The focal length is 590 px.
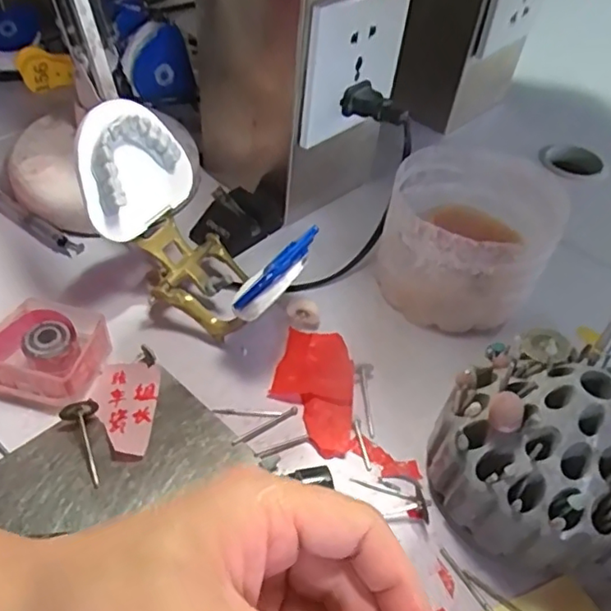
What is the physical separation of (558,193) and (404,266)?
4.04 inches

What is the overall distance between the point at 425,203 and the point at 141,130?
197 millimetres

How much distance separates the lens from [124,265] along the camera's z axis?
0.41 m

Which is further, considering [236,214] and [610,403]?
[236,214]

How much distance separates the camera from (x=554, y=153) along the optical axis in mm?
553

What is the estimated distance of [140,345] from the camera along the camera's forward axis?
1.162 ft

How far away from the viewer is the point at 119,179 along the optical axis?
1.057 ft

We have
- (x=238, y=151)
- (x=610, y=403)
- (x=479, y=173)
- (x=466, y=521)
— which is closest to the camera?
(x=610, y=403)

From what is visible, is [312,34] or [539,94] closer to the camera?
[312,34]

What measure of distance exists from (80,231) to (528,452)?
1.088ft

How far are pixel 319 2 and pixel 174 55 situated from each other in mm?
189

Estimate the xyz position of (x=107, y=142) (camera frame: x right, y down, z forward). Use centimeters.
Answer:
(-10.6, -8.6, 31.9)

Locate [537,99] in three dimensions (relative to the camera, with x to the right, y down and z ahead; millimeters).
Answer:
(219, -194, 611)

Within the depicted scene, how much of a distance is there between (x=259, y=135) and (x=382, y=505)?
29.7cm

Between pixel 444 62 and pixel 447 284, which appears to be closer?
pixel 447 284

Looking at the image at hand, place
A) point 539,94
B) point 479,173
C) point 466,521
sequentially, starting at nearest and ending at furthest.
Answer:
point 466,521, point 479,173, point 539,94

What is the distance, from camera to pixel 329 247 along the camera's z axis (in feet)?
1.75

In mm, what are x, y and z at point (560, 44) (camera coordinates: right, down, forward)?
(228, -233, 586)

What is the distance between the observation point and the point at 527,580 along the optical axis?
28.5 cm

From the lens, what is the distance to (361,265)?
430 millimetres

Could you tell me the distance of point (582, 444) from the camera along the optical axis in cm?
25.7

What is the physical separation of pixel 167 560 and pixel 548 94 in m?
0.60

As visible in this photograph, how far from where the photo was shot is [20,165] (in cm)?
43.0
